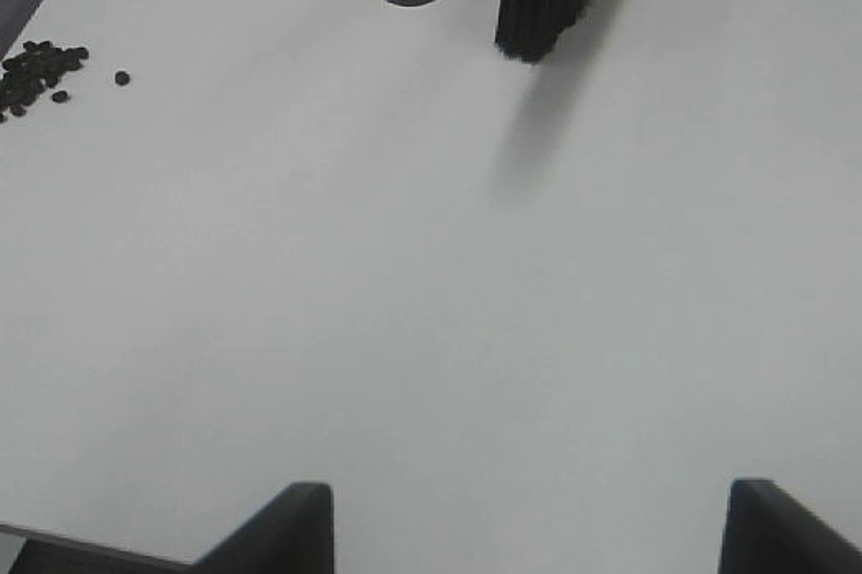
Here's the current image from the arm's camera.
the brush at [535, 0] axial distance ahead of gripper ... 42.9 cm
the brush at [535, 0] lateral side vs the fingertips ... Right
